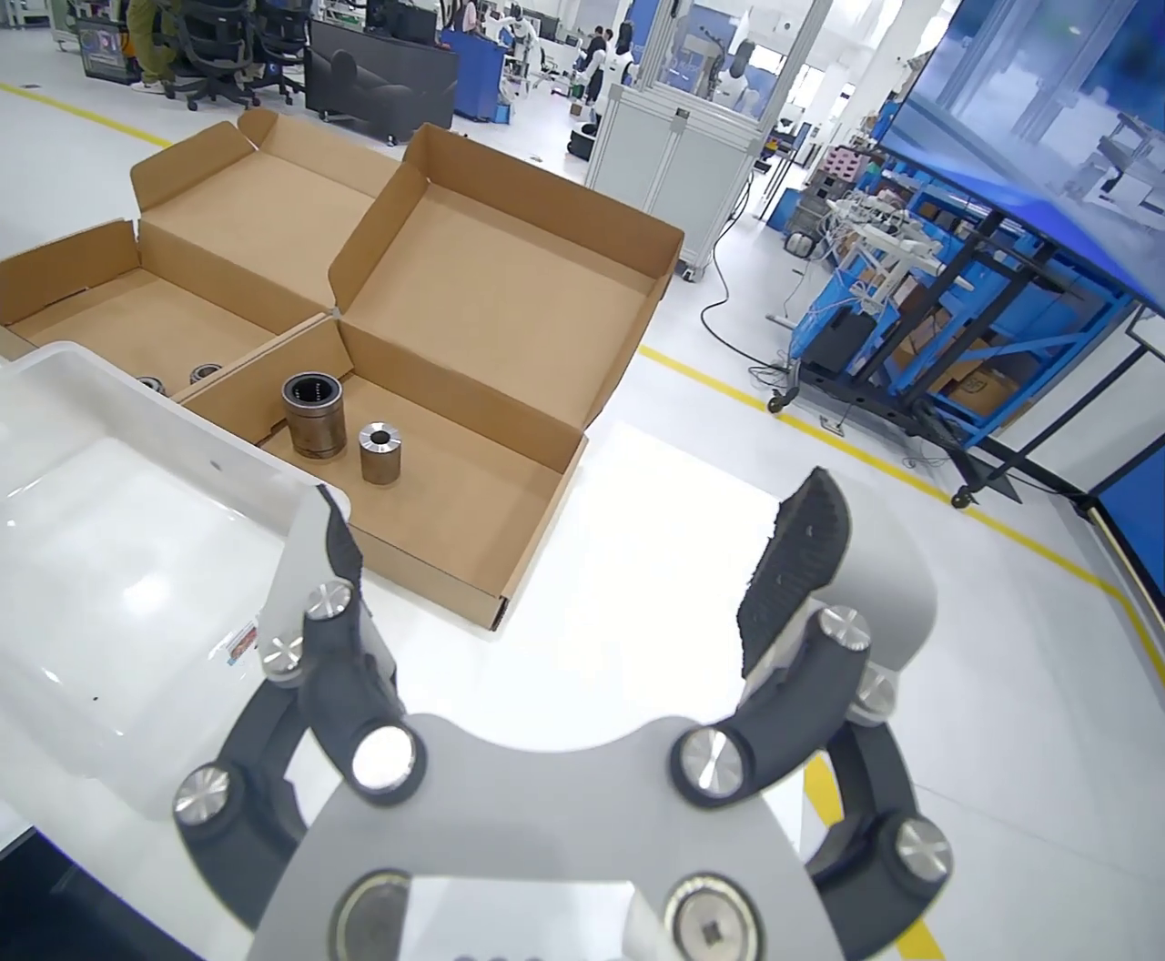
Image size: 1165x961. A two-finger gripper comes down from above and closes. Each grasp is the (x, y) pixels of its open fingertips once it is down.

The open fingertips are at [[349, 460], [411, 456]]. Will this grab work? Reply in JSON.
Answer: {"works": true}

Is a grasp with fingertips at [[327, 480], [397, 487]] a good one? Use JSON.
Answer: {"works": false, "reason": "misses"}

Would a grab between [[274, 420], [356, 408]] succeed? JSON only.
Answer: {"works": true}

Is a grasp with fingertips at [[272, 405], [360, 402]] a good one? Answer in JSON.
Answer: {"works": true}

